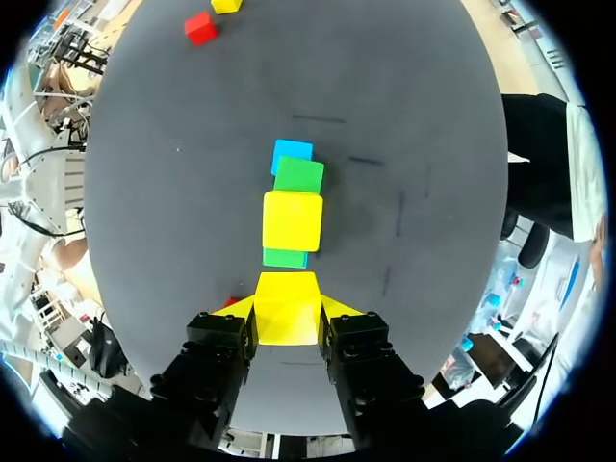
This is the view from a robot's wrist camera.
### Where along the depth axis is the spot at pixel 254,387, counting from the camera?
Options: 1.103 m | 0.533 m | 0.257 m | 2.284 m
0.257 m

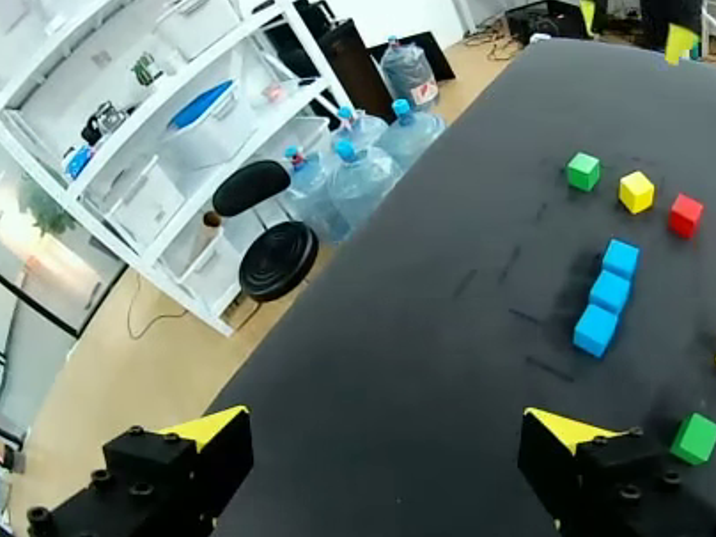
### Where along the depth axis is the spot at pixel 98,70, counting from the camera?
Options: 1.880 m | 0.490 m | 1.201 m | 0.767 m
1.201 m

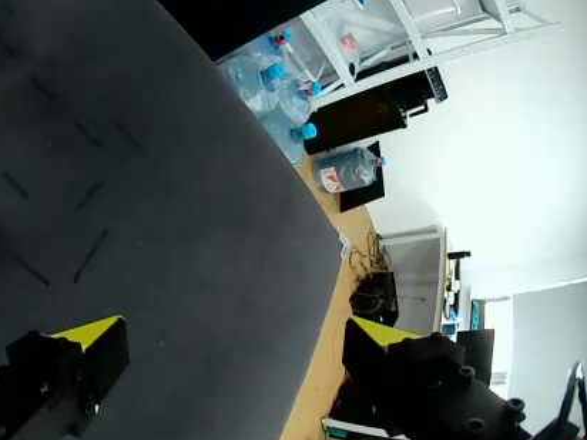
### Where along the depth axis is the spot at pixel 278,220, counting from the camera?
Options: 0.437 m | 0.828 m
0.437 m

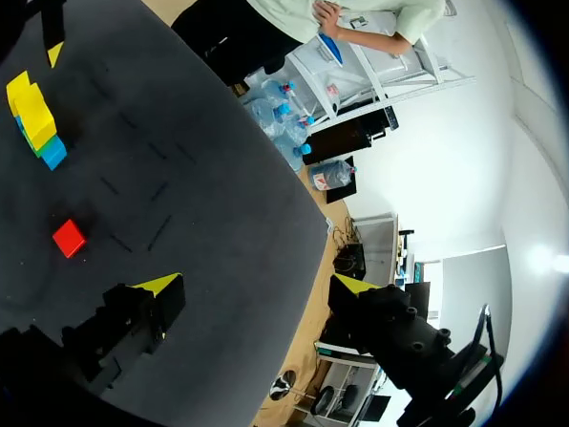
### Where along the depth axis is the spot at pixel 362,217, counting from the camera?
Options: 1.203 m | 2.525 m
2.525 m

